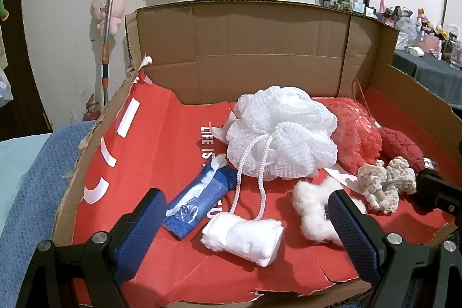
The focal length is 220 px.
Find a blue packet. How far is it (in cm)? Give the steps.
Pixel: (201, 200)
Edges: (188, 185), (212, 208)
Size in pixels = sqrt((212 - 188)**2 + (208 - 185)**2) = 33 px
Real size ~ 2.5 cm
Depth = focal length * real size / size in pixels = 220 * 2.5 / 33 = 16.7 cm
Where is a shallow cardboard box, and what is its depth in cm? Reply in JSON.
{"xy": [248, 46], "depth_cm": 26.4}
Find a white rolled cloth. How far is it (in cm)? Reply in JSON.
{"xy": [244, 237], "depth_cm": 12.2}
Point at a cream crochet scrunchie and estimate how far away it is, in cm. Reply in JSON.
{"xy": [387, 182], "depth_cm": 16.5}
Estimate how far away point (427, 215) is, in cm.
14.9
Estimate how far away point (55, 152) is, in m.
0.200
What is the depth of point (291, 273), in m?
0.118
